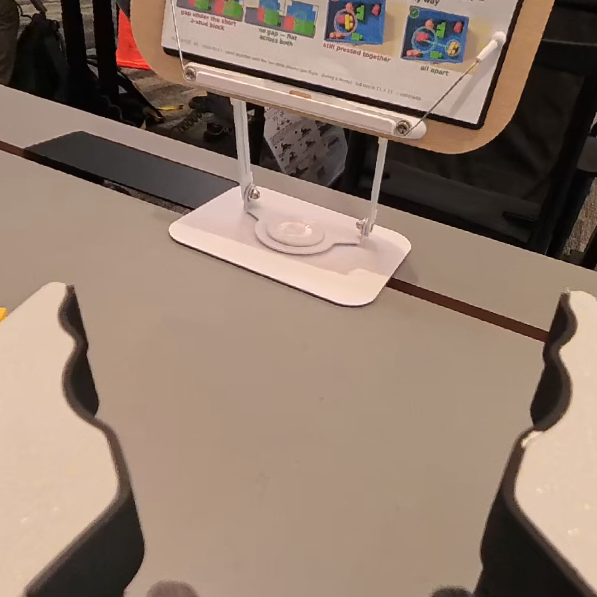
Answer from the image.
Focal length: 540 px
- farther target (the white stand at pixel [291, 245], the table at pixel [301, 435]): the white stand
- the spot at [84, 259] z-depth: 49.9 centimeters
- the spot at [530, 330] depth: 48.9 centimeters
